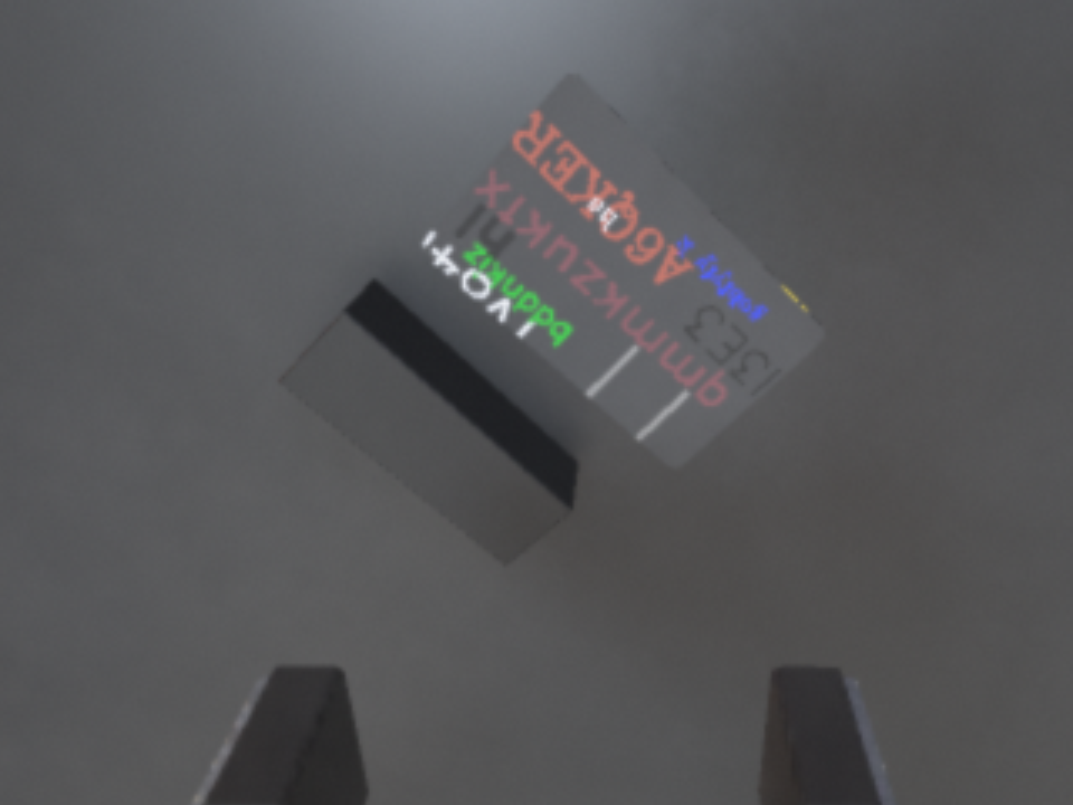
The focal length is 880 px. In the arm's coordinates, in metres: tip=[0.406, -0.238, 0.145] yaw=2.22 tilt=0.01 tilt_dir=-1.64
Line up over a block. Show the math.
Block: pixel (437, 424)
Going straight down, the gripper lands at: (596, 407)
Gap right in the image ≈ -0.035 m
Gap up in the image ≈ 0.007 m
Image right, in the arm's axes = (cos(yaw), sin(yaw)) = (cos(2.22), sin(2.22)) = (-0.605, 0.797)
Image up, in the arm's axes = (-sin(yaw), cos(yaw)) = (-0.797, -0.605)
Move = gap right × image right + gap up × image up = -0.035 × (-0.605, 0.797) + 0.007 × (-0.797, -0.605) = (0.016, -0.032) m
New position = tip + move = (0.406, -0.238) + (0.016, -0.032) = (0.422, -0.270) m
Length of the move = √(0.016² + (-0.032)²) = 0.036 m
Already lined up (within 0.02 m)? 0.036 ≥ 0.02, so no
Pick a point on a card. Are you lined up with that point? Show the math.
Card: pixel (622, 276)
Going straight down, the gripper lands at: (596, 407)
Gap right in the image ≈ 0.007 m
Gap up in the image ≈ 0.035 m
Image right, in the arm's axes = (cos(yaw), sin(yaw)) = (cos(2.22), sin(2.22)) = (-0.605, 0.797)
Image up, in the arm's axes = (-sin(yaw), cos(yaw)) = (-0.797, -0.605)
Move = gap right × image right + gap up × image up = 0.007 × (-0.605, 0.797) + 0.035 × (-0.797, -0.605) = (-0.032, -0.016) m
New position = tip + move = (0.406, -0.238) + (-0.032, -0.016) = (0.374, -0.254) m
Length of the move = √((-0.032)² + (-0.016)²) = 0.036 m
Lined up (within 0.02 m)? 0.036 ≥ 0.02, so no
